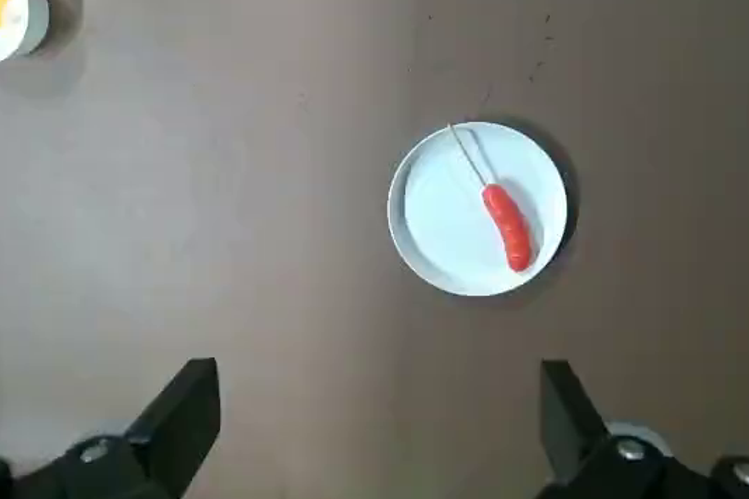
Query: Hey, can you tell whether the gripper is left or right of the red sausage in this picture?
Result: Left
Query: gripper needs to avoid the white plate near (443, 231) — move left or right?
Result: Left
Query: Moving forward 0.68 m, would the gripper's fingertips go farther than the red sausage? Answer yes or no.
Result: Yes
